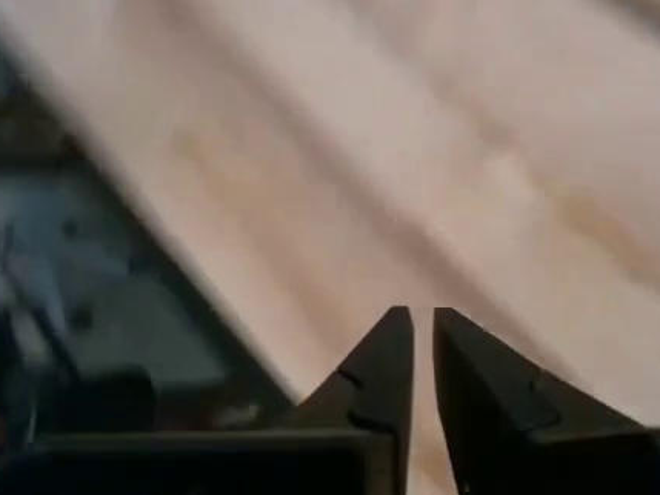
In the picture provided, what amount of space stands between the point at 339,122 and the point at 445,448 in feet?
0.411

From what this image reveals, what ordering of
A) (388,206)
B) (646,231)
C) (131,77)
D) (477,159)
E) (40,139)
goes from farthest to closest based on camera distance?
(40,139), (131,77), (388,206), (477,159), (646,231)

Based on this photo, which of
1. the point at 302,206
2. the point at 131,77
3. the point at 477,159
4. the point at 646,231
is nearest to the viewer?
the point at 646,231

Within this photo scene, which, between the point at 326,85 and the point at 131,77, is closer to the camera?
the point at 326,85

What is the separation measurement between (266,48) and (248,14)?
1.7cm

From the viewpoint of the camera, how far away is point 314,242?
0.648 ft

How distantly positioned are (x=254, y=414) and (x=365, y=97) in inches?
5.76

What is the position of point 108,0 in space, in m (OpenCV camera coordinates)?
(-0.105, -0.119, 0.247)

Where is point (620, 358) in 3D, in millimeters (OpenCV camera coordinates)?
(87, 33, 140)

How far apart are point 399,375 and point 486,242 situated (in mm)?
98

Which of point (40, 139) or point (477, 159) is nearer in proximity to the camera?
point (477, 159)

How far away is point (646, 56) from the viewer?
0.126m

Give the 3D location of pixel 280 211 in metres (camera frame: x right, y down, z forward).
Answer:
(-0.019, -0.015, 0.205)

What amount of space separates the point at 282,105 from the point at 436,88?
65 mm

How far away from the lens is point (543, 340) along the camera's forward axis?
15.2cm

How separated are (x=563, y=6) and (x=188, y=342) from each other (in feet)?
0.685

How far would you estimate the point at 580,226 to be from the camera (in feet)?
0.464

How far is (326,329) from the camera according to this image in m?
0.200

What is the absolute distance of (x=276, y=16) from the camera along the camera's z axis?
7.62 inches

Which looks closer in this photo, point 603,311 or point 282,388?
point 603,311

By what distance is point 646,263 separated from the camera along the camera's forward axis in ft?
0.435

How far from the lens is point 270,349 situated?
21.9 centimetres

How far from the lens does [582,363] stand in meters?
0.146
